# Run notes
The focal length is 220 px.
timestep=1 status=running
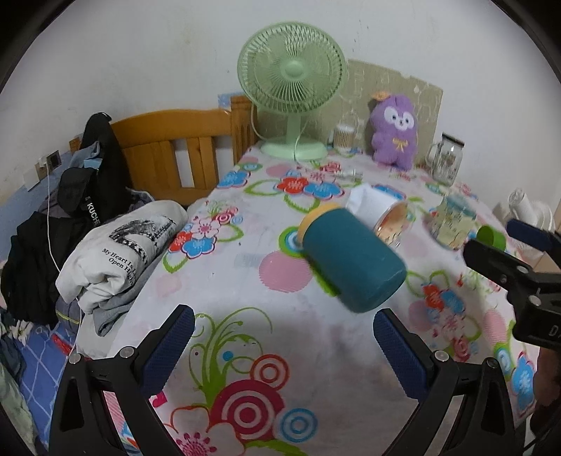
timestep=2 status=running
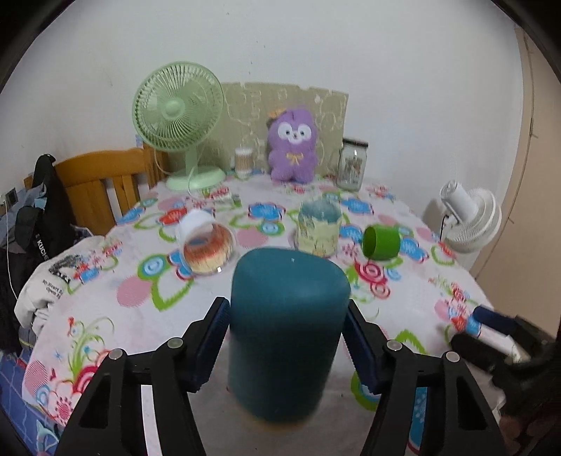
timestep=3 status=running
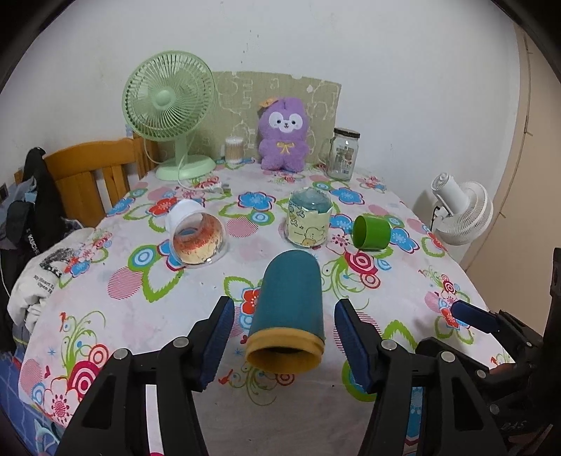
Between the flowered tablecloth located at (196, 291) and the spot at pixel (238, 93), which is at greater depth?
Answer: The spot at pixel (238, 93)
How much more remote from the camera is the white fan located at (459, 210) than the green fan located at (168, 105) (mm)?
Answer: 265 millimeters
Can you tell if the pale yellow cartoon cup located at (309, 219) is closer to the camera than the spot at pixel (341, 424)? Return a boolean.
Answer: False
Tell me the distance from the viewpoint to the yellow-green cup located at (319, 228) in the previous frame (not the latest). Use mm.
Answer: 284 millimeters
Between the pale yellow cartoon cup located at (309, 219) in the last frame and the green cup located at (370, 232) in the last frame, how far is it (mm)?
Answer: 98 millimeters
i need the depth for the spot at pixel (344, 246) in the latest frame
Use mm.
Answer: 334 millimeters
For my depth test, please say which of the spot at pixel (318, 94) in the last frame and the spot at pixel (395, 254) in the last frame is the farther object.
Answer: The spot at pixel (318, 94) in the last frame
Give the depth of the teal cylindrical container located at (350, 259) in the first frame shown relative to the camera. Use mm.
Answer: 180 millimeters
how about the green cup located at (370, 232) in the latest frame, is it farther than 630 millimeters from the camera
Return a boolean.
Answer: False
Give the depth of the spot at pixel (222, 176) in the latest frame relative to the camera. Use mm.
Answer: 517 millimeters
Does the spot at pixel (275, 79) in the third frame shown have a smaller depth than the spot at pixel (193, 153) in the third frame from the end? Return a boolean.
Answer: True
